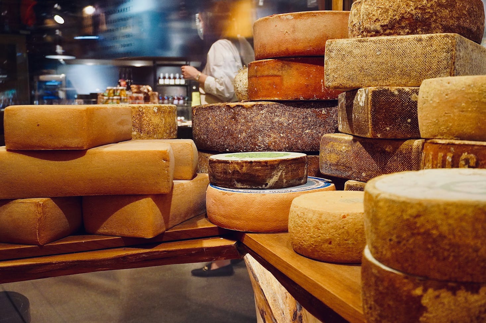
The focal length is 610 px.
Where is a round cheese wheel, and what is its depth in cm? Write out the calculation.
Location: (256, 206)
Edges: (208, 213), (334, 189)
Size in the image = √((334 - 208)² + (213 - 189)²) = 128 px
Real size ≈ 43.4 cm
Depth = focal length · real size / size in the image = 610 · 43.4 / 128 = 206.8 cm
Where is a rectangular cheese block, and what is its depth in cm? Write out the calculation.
Location: (66, 126)
Edges: (5, 129), (131, 124)
Size in the image = √((131 - 5)² + (129 - 124)²) = 126 px
Real size ≈ 41.7 cm
Depth = focal length · real size / size in the image = 610 · 41.7 / 126 = 201.9 cm
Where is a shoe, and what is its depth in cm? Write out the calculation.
Location: (213, 271)
Edges: (190, 272), (233, 270)
Size in the image = √((233 - 190)² + (272 - 270)²) = 43 px
Real size ≈ 24.4 cm
Depth = focal length · real size / size in the image = 610 · 24.4 / 43 = 346.1 cm
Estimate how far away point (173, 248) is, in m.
2.103
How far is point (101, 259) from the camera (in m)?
2.041
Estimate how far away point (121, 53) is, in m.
4.531
